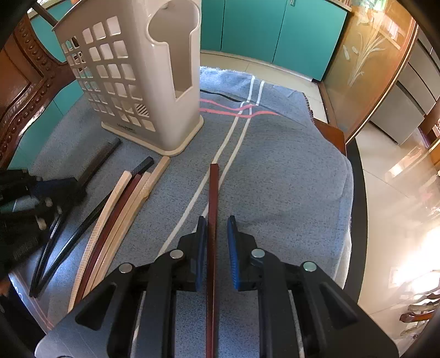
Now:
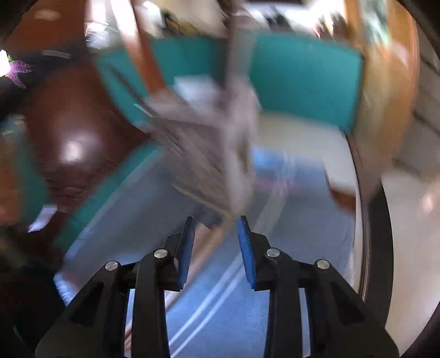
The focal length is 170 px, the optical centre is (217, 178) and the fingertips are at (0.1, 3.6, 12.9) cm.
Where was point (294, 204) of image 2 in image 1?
[264, 134]
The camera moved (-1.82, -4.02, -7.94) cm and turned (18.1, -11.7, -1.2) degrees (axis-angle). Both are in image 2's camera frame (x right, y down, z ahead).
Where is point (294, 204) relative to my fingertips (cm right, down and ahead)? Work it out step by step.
In image 1: (264, 134)
Lens distortion: too large to triangulate
Depth by eye ≈ 20.8 cm
Right of the camera ≈ 10.2 cm
Down from the camera ≈ 3.4 cm
Offset = (right, down, depth) - fingertips = (10.2, 3.4, 20.8) - (0.1, 3.6, 12.9) = (10.1, -0.2, 7.9) cm
If I closed now, would that point be between the fingertips? no
